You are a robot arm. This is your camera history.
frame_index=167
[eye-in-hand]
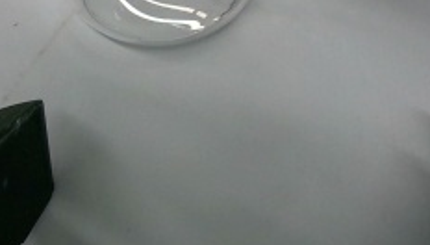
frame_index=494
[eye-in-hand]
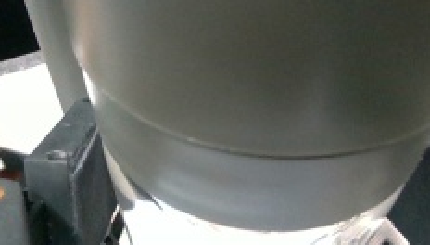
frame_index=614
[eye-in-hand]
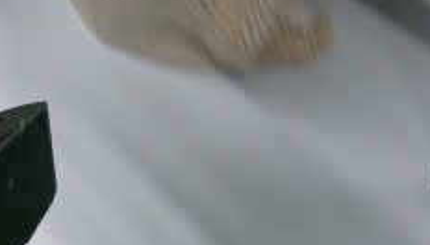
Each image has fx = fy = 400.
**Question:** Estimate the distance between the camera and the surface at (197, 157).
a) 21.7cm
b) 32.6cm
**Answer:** a

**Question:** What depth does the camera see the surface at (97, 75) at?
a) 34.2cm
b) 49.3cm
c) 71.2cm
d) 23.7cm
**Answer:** d

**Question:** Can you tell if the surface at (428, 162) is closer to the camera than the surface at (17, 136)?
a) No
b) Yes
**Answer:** a

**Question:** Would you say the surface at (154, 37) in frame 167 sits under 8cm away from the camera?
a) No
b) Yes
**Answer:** a

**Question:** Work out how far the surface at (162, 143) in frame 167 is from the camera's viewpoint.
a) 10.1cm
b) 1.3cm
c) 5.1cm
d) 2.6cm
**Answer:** a

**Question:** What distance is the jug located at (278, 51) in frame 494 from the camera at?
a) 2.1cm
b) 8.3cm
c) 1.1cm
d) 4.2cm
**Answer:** d

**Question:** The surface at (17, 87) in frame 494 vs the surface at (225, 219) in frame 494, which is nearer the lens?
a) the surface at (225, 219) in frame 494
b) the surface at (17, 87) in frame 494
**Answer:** a

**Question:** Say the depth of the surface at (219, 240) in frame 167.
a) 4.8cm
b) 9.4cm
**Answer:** b

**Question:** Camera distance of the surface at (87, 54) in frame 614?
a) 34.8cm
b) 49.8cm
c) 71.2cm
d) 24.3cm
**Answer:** d

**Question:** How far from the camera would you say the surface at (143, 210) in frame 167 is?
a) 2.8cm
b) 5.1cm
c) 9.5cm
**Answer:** c

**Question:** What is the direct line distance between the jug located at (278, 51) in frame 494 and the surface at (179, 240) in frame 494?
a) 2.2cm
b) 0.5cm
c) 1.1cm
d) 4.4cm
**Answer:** d

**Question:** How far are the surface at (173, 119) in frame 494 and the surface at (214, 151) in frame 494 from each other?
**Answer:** 0.7cm

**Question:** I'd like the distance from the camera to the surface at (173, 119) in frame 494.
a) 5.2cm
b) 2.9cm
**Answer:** a

